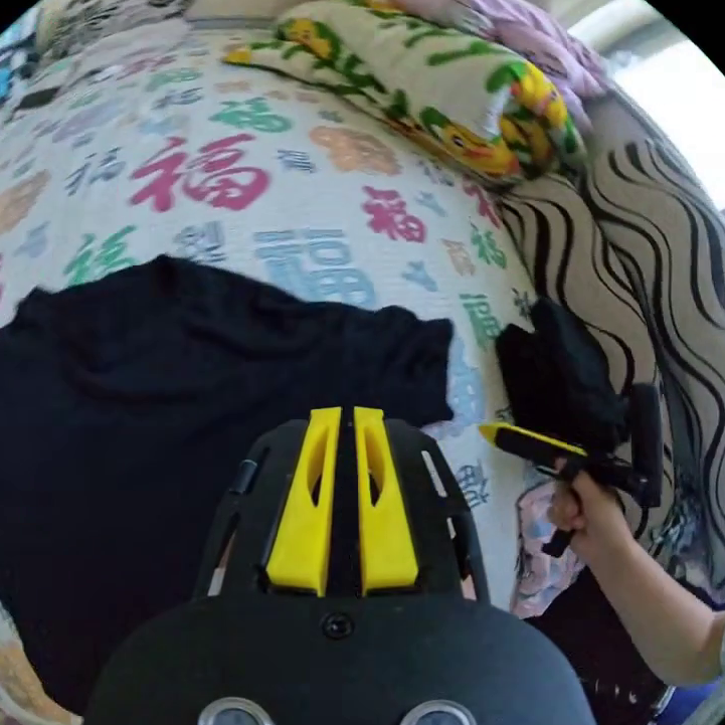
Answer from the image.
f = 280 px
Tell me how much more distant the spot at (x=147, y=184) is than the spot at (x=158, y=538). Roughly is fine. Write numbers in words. Eleven centimetres
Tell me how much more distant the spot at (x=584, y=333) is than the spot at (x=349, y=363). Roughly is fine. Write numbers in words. Thirteen centimetres
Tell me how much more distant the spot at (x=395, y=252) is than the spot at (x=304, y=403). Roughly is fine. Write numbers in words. Fifteen centimetres
